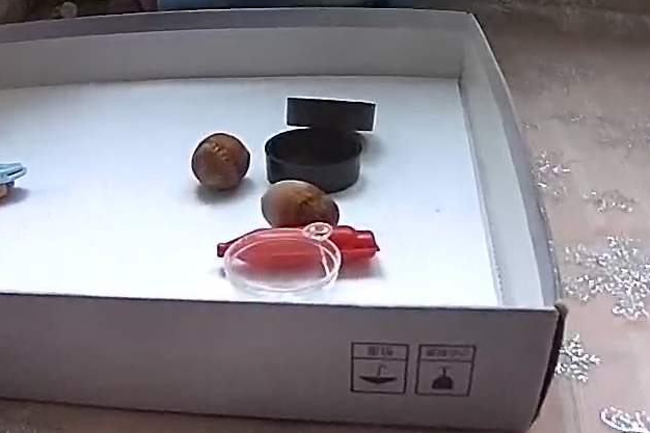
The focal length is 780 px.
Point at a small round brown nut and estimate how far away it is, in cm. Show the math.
Position in the image: (286, 204)
Edge pixels: (261, 203), (335, 203)
Size in pixels = 335 − 261 = 74 px
Physical size ≈ 2.3 cm
Distance from the camera = focal length × physical size ÷ size in pixels = 780 × 2.3 ÷ 74 = 24.2 cm
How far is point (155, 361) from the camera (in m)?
0.168
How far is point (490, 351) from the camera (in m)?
0.160
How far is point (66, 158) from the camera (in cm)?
29.2
